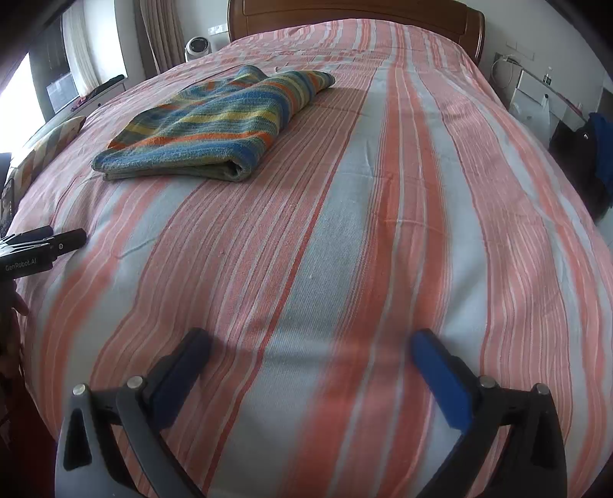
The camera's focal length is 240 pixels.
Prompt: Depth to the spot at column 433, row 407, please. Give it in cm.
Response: Maybe 6.7 cm.

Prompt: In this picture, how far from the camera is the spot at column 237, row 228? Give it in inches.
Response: 4.3 in.

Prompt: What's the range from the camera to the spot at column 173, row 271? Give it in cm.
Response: About 9.7 cm.

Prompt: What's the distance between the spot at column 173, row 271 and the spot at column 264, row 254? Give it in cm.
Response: Around 4.4 cm, point to point.

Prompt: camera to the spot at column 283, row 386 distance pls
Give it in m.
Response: Looks like 0.072 m.

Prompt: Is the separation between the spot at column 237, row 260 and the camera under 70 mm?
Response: No.

